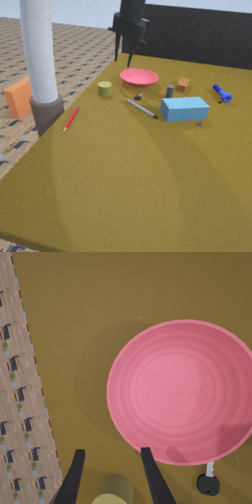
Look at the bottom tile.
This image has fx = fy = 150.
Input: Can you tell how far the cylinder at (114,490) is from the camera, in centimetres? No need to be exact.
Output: That's 17 centimetres.
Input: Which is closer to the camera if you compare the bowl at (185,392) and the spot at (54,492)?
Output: the bowl at (185,392)
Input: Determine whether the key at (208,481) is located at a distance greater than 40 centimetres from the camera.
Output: No
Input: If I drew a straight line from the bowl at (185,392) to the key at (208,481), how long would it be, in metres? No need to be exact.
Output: About 0.10 metres.
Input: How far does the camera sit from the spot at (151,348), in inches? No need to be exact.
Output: 7 inches from the camera.
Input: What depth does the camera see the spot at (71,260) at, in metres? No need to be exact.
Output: 0.18 metres.
